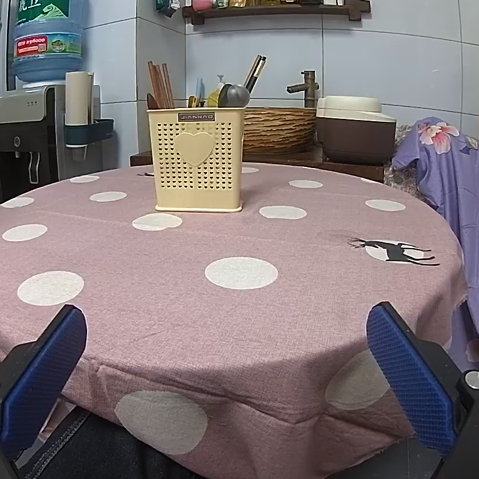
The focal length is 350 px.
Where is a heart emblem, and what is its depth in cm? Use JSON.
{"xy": [195, 147], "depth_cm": 50.6}
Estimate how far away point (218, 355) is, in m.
0.223
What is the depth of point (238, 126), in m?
0.492
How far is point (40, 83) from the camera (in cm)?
101.7
